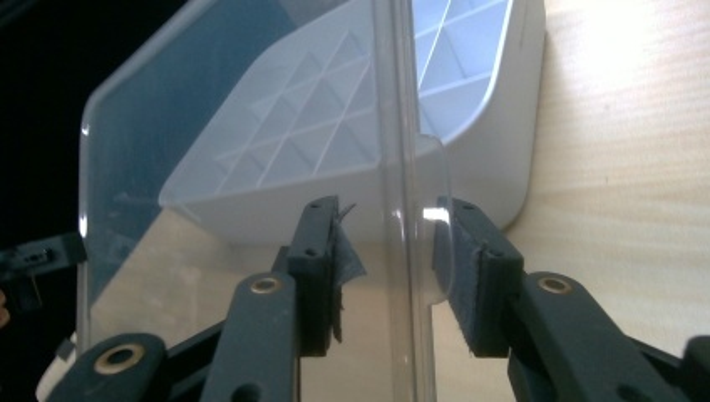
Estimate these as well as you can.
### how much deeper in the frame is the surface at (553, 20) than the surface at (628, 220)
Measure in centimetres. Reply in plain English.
Depth difference is 11.4cm.

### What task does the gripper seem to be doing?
It seems to be opening or closing the clear lid of a white box.

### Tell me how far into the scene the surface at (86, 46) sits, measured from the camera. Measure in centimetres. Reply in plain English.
91.8cm or so.

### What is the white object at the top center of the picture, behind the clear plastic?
A white container with compartments

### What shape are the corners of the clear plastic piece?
Rounded

